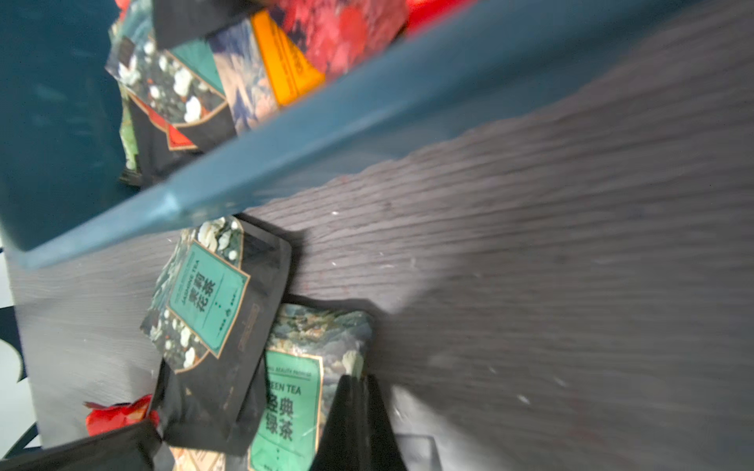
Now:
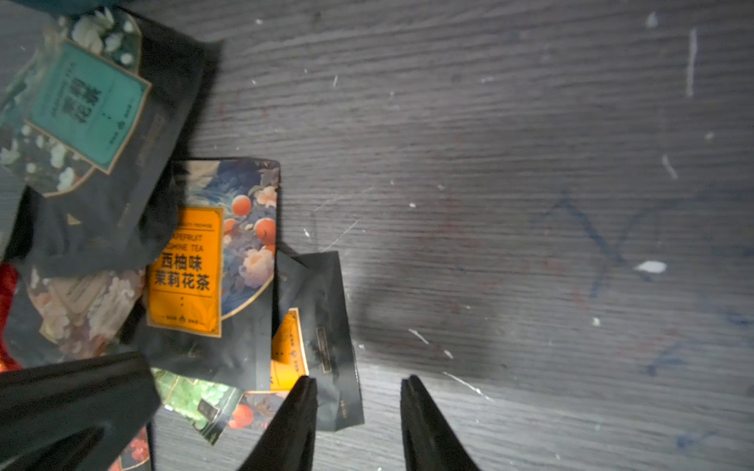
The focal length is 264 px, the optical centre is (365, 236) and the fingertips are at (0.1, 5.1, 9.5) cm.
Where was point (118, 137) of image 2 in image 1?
[226, 324]
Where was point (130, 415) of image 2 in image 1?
out of view
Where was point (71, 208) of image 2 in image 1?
[190, 384]
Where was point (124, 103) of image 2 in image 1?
[230, 293]
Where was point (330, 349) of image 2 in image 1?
out of view
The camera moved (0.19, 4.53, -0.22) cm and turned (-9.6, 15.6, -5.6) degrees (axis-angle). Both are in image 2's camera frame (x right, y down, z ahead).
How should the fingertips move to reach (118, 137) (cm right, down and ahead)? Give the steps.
Match in image 1: (226, 324)
Lens distortion: small, but non-square pixels can throw off triangulation
Depth by eye ≈ 9.6 cm
Right of the camera ≈ -9.0 cm
Down from the camera ≈ -3.4 cm
Offset = (right, down, depth) - fingertips = (-9.0, -3.4, 9.6) - (0.1, 5.1, 9.5) = (-9.1, -8.5, 0.1) cm
Between the fingers? no
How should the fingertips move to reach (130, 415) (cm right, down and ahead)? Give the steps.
Match in image 1: out of view, so can't triangulate
Depth by eye ≈ 8.5 cm
Right of the camera ≈ -7.6 cm
Down from the camera ≈ 5.4 cm
Offset = (right, down, depth) - fingertips = (-7.6, 5.4, 8.5) - (0.1, 5.1, 9.5) = (-7.7, 0.3, -1.0) cm
Between the fingers? no
